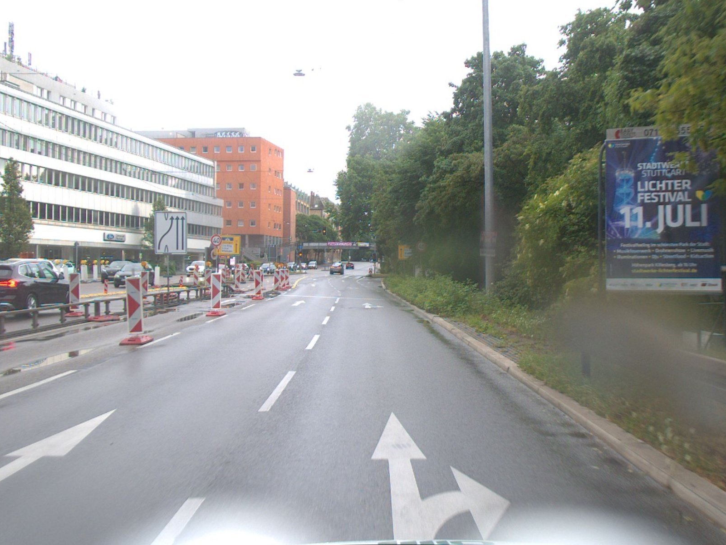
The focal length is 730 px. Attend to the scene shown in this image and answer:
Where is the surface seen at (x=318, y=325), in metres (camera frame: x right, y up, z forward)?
(-1.16, -1.31, 19.14)

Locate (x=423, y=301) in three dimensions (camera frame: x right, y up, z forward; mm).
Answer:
(2253, -1039, 27147)

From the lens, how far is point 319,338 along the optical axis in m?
16.1

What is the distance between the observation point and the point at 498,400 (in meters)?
8.56

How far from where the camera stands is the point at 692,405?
653cm

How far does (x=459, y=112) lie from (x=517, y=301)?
17902 mm

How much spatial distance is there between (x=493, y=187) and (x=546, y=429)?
912 inches

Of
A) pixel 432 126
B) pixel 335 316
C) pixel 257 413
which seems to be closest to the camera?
pixel 257 413

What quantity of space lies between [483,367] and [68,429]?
257 inches

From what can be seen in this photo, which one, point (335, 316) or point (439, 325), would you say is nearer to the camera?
point (439, 325)

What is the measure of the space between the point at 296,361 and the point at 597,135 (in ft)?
50.8

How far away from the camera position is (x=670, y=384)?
786 cm

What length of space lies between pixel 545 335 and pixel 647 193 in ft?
12.9

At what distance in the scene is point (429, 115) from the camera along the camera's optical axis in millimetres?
51218

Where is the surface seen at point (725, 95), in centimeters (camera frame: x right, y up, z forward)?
(337, 157, 665)

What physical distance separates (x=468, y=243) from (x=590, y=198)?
13114 mm

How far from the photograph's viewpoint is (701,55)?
263 inches

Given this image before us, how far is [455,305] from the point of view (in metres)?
22.9

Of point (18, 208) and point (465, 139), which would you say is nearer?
point (465, 139)

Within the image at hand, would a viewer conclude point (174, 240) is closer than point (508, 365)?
No

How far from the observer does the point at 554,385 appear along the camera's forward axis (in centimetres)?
906

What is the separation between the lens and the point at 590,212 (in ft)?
58.3

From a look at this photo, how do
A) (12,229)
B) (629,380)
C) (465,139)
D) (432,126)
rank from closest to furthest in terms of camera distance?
(629,380), (465,139), (432,126), (12,229)
